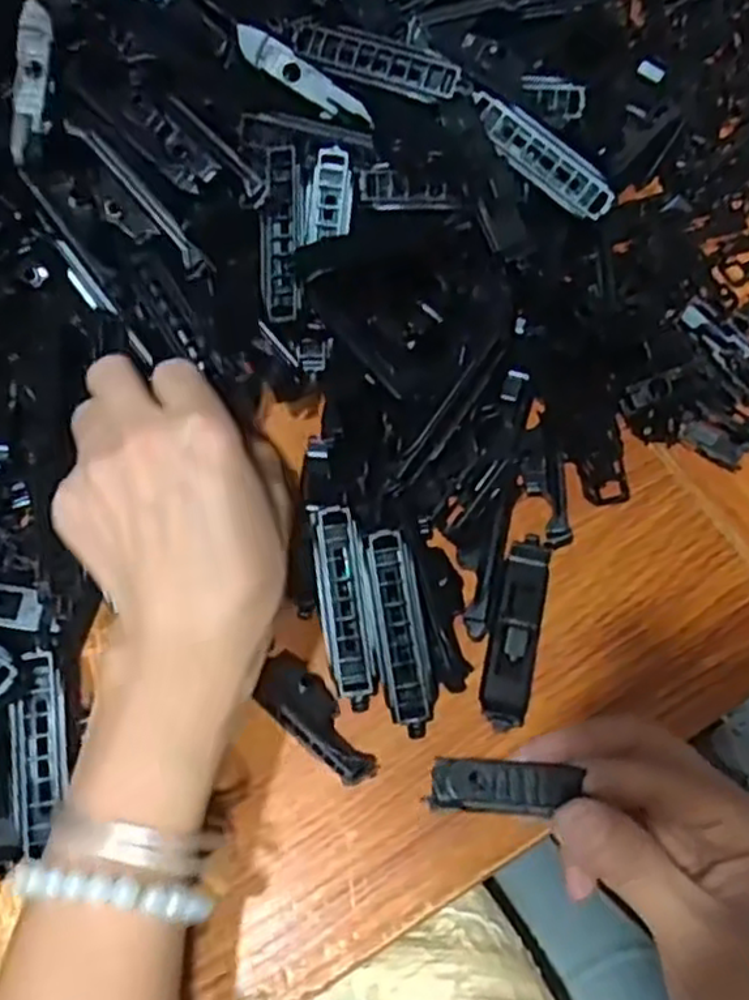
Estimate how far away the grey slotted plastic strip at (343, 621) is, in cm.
33.9
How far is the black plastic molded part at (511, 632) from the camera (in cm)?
34.1
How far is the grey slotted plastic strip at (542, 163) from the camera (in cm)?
37.1
